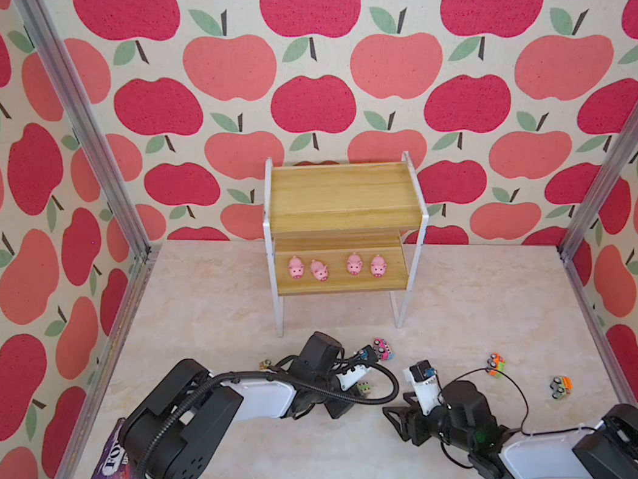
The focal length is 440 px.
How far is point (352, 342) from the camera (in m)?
1.041
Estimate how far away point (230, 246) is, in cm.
124.2
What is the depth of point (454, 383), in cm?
75.2
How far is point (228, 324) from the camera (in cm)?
107.8
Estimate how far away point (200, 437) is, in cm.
48.9
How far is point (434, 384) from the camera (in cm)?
79.7
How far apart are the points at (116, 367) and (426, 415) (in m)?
0.694
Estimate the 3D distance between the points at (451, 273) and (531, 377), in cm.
33.0
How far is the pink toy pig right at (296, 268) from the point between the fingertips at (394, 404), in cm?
34.7
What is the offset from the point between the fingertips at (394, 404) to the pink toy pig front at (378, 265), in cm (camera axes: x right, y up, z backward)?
-2.8, 28.6, -4.3
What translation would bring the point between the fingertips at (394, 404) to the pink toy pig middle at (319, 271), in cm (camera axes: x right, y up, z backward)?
-15.2, 27.3, -2.8
